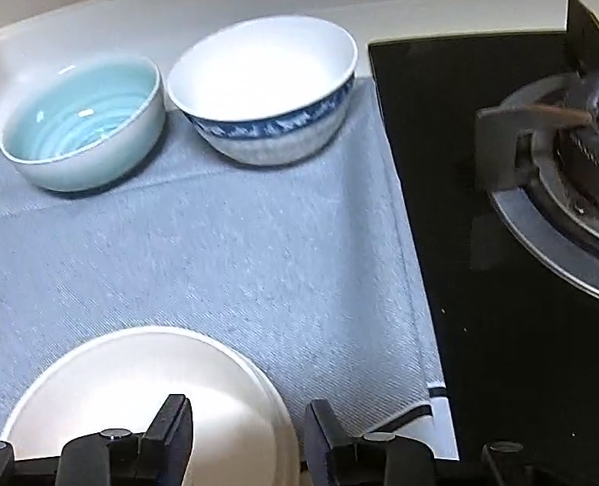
Input: Could you estimate how far the point at <391, 120> is from the camera?
Output: 36.4 centimetres
Input: What's the depth to the point at <43, 279>?
Output: 32.6 centimetres
Input: Straight-line distance, the point at <534, 292> to the point at <382, 365>?
Output: 8.9 centimetres
Input: How much distance lies between the point at <587, 142> and the point at <391, 120>, point to point?
Output: 13.2 centimetres
Input: In three-dimensional space, how far apart are the point at <24, 5> and the point at <208, 222>?
Output: 34.6 centimetres
Input: What's the camera's distance to the point at <24, 5>?
Output: 48.4 centimetres
Input: For my depth test, please say which of the point at <208, 222> and the point at <587, 142> is the farther object.
Output: the point at <208, 222>
